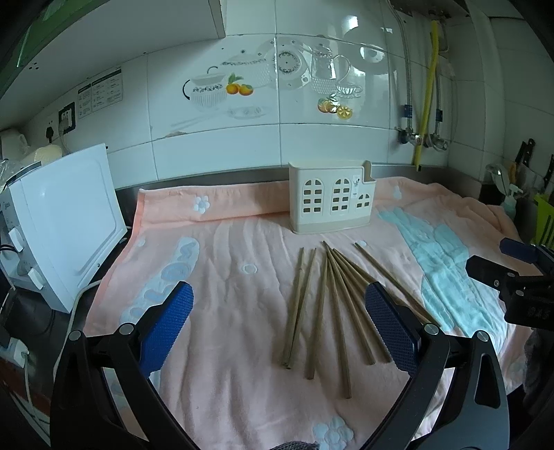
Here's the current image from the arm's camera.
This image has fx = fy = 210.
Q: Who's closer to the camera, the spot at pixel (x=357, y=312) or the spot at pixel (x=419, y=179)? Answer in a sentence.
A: The spot at pixel (x=357, y=312) is closer to the camera.
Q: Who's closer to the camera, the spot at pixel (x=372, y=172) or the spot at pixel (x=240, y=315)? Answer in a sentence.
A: The spot at pixel (x=240, y=315) is closer to the camera.
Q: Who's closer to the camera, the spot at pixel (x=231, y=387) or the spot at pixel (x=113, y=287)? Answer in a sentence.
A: The spot at pixel (x=231, y=387) is closer to the camera.
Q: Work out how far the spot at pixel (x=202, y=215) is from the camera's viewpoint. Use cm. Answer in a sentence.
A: I'd estimate 51.0 centimeters.
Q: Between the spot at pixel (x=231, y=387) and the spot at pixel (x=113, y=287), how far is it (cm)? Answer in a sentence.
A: They're about 28.4 centimeters apart.
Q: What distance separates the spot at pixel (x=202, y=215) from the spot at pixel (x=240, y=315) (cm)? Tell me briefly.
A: Best guess: 31.8 centimeters.
